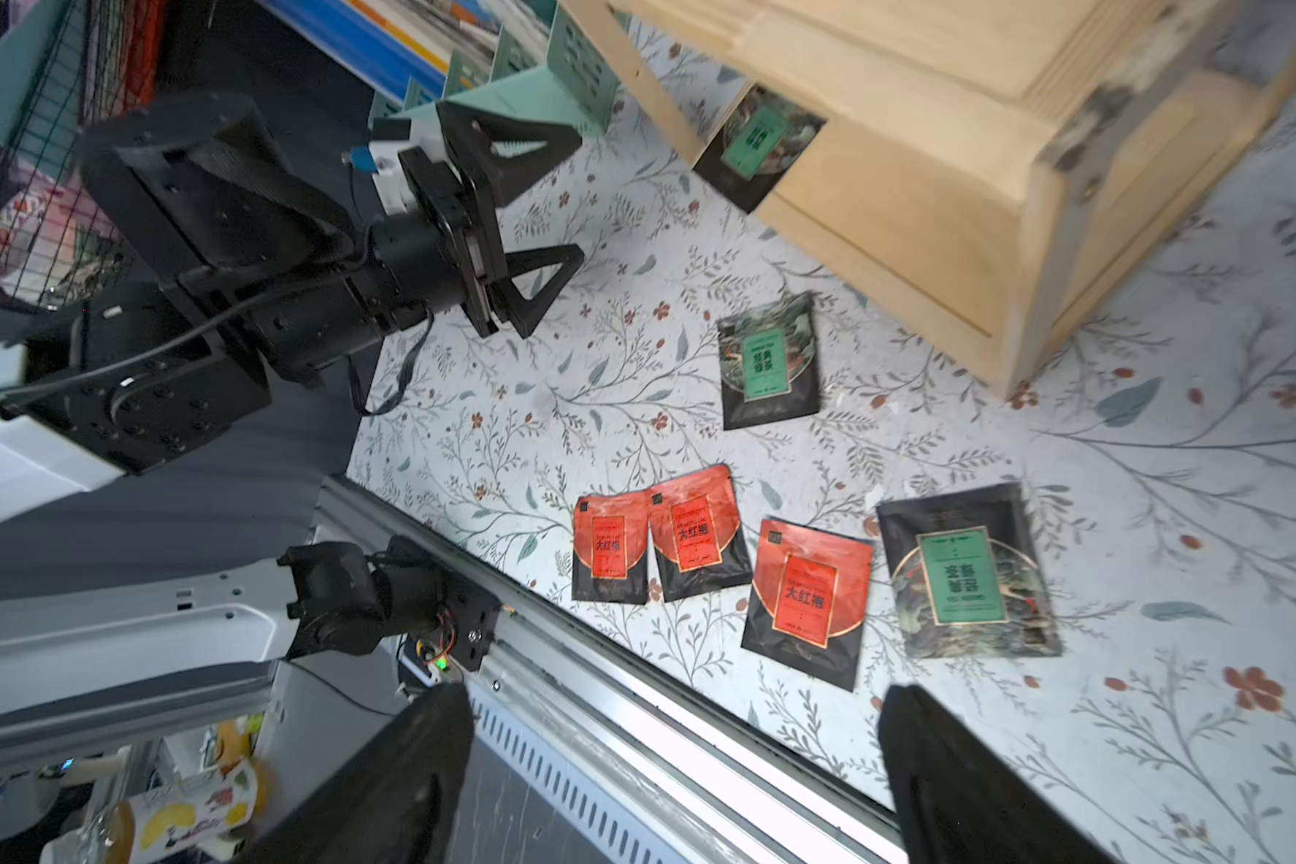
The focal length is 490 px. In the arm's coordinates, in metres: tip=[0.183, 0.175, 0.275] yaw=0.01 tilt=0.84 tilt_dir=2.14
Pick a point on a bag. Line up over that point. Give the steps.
Bag: pixel (805, 618)
Going straight down, the gripper lands at: (890, 600)
Error right in the picture ≈ -0.055 m
Error up in the picture ≈ -0.014 m
Picture right, in the arm's axes = (cos(yaw), sin(yaw)) = (cos(0.01), sin(0.01)) = (1.000, 0.010)
Picture up, in the arm's axes = (-sin(yaw), cos(yaw)) = (-0.010, 1.000)
Move = error right * picture right + error up * picture up = -0.055 * (1.000, 0.010) + (-0.014) * (-0.010, 1.000) = (-0.055, -0.015) m
Goal = tip + move = (0.183, 0.175) + (-0.055, -0.015) = (0.128, 0.160) m
Length of the move = sqrt((-0.055)^2 + (-0.015)^2) = 0.057 m
Already lined up (within 0.02 m)? 0.057 >= 0.02, so no
